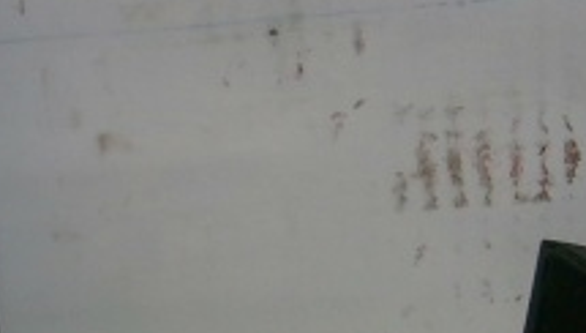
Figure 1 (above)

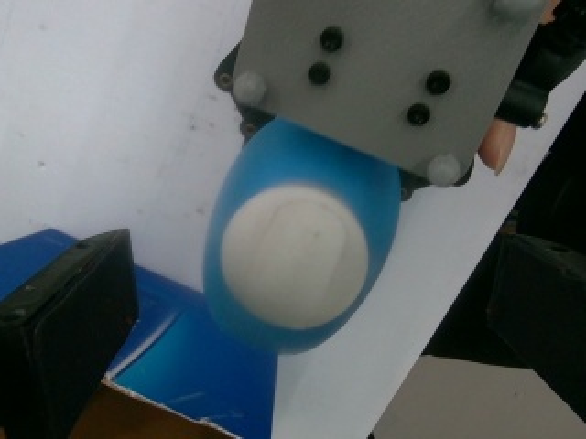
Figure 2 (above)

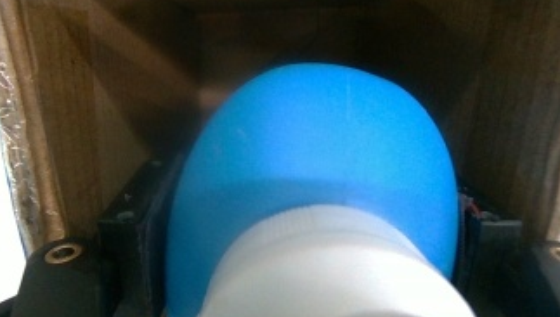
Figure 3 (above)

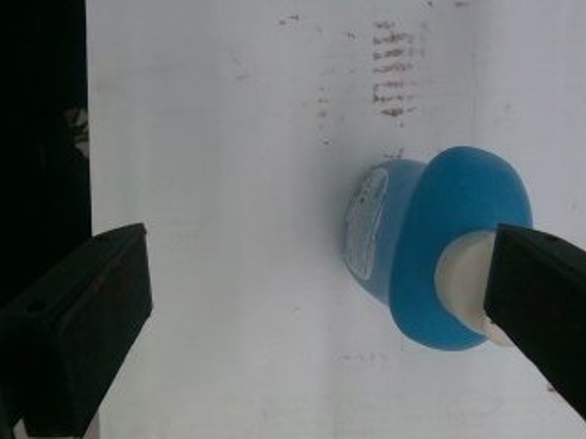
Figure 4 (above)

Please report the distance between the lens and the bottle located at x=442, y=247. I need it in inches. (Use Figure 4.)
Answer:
5.8in
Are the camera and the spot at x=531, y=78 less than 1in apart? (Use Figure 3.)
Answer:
no
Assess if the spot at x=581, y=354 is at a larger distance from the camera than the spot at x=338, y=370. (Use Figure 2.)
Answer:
no
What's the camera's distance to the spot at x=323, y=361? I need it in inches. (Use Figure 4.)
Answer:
12.7in
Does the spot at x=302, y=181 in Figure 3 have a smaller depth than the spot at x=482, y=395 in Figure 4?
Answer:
yes
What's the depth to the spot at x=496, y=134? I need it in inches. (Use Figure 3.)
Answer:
2.9in
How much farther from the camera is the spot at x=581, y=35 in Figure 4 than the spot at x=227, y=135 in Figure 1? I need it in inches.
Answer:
3.0in
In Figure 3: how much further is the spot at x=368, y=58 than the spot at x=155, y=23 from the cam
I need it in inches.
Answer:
2.9in
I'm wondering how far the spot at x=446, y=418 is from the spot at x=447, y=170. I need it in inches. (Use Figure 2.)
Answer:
52.3in
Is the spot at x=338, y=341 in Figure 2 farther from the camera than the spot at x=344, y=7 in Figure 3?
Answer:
yes
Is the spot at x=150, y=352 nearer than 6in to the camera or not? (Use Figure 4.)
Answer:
no
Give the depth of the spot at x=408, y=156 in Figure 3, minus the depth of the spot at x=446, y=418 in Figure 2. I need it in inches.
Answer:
-44.4in
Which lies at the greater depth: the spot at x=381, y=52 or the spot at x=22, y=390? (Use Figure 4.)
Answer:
the spot at x=381, y=52
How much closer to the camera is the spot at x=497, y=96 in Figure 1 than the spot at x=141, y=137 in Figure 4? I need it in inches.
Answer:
2.6in
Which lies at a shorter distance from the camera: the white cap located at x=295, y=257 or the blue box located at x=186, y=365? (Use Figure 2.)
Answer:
the white cap
